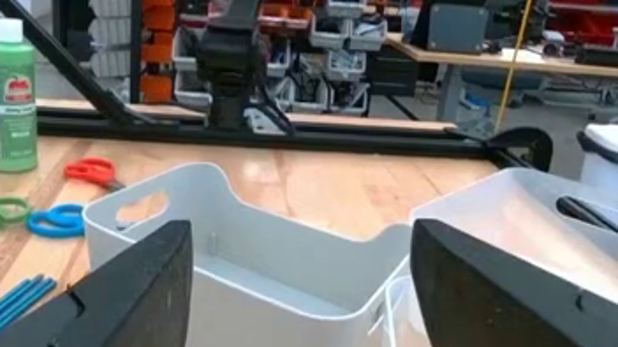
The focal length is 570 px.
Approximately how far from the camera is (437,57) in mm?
2243

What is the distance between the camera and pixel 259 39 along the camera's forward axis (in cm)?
74.3

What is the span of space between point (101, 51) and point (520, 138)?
2.299 metres

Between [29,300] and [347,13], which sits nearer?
[29,300]

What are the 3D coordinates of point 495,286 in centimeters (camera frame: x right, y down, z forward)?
(2.5, 1.5, 8.1)

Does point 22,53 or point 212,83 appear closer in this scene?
point 22,53

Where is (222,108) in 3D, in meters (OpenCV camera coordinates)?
(-0.115, -0.086, 0.743)

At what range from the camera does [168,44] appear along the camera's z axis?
2.478 m

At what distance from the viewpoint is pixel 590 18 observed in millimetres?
3796

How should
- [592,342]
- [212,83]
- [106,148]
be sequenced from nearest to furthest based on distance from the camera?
[592,342], [106,148], [212,83]

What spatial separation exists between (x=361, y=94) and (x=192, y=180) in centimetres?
199.1

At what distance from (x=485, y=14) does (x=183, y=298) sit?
7.849ft

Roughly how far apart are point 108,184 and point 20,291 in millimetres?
205

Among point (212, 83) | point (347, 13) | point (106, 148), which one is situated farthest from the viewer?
point (347, 13)

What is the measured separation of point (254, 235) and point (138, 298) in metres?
0.386

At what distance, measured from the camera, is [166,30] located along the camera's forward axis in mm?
2448

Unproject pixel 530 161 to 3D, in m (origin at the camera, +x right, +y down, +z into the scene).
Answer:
(0.295, -0.018, 0.804)

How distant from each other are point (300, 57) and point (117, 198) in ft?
6.675

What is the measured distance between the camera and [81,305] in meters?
0.068

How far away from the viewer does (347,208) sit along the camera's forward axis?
60.3 centimetres

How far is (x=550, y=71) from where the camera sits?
7.462 ft

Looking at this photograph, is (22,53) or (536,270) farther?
(22,53)

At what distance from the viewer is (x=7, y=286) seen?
400 mm
